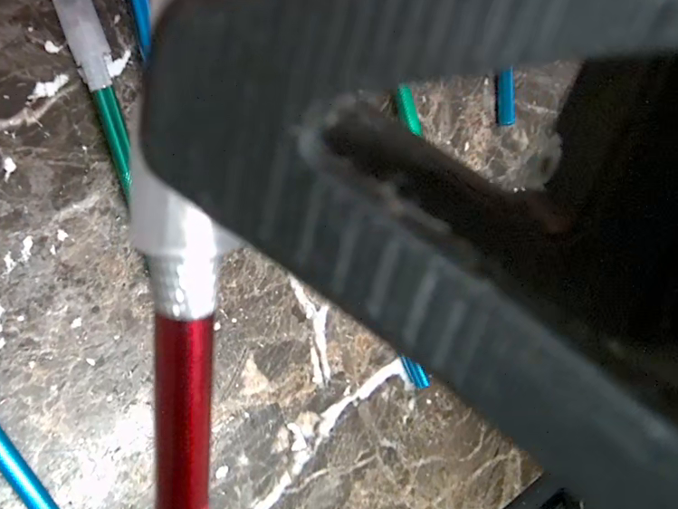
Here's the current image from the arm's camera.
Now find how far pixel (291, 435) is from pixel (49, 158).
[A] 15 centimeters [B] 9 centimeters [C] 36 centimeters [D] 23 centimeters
A
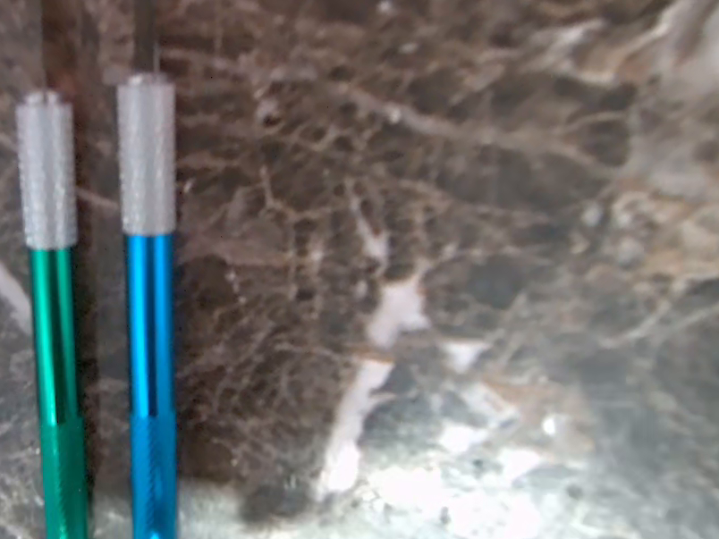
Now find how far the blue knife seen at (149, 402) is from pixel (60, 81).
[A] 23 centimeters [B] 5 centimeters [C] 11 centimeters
B
